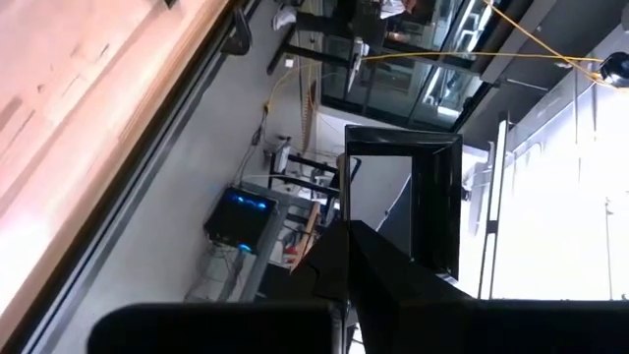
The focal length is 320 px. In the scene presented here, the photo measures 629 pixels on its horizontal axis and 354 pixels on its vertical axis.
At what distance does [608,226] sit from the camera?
245.6 centimetres

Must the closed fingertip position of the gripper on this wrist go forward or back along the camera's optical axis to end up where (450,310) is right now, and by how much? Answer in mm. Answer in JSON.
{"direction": "back", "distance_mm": 70}

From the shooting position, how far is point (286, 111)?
4.055 metres

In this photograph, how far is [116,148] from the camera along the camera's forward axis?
0.359 m

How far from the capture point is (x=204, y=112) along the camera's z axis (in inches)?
88.33

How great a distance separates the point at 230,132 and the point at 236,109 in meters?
0.199

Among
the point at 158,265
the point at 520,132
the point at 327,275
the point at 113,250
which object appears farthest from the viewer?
the point at 520,132

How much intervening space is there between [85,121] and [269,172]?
3.639m

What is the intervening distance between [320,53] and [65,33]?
329.8 cm

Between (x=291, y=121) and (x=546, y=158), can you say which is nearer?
(x=546, y=158)

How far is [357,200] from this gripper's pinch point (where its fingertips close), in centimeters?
1.8

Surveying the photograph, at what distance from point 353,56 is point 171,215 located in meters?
2.029

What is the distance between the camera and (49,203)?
0.978ft

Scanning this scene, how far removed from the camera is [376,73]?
4.411 metres

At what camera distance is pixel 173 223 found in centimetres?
227.6

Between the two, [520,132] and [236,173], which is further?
[520,132]

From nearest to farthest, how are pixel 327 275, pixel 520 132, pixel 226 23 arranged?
pixel 327 275
pixel 226 23
pixel 520 132

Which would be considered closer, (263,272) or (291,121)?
(263,272)

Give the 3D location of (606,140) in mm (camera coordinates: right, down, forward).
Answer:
(2543, -334, 2803)

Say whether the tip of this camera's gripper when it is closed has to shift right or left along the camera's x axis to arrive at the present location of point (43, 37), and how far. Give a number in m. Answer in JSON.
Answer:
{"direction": "left", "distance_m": 0.232}

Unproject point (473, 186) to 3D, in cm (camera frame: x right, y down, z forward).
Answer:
(209.9, 12.0, 437.7)

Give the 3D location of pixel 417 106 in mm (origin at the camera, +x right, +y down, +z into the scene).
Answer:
(1418, -1046, 4691)

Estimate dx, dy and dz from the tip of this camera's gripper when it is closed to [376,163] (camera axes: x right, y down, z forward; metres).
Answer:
(0.012, -0.024, 0.018)

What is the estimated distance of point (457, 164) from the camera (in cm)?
12.4

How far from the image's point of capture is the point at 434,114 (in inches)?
185.86

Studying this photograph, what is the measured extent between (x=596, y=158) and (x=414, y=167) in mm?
3621

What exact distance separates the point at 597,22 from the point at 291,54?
9.883ft
